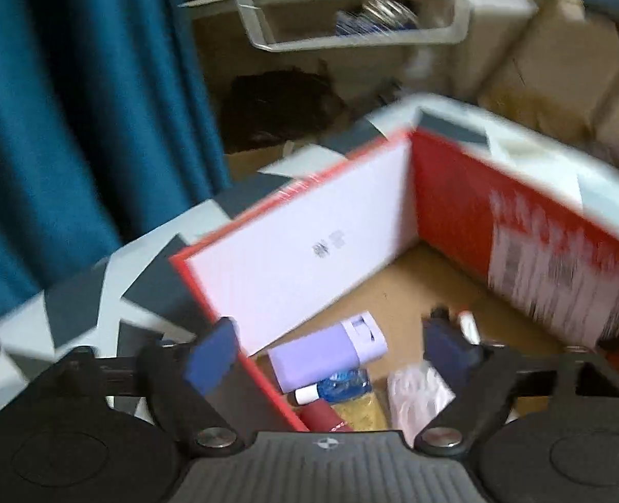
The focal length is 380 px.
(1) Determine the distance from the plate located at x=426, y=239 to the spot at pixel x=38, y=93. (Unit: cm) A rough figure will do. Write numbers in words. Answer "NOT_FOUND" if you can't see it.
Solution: NOT_FOUND
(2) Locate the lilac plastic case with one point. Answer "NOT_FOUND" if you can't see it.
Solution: x=324, y=351
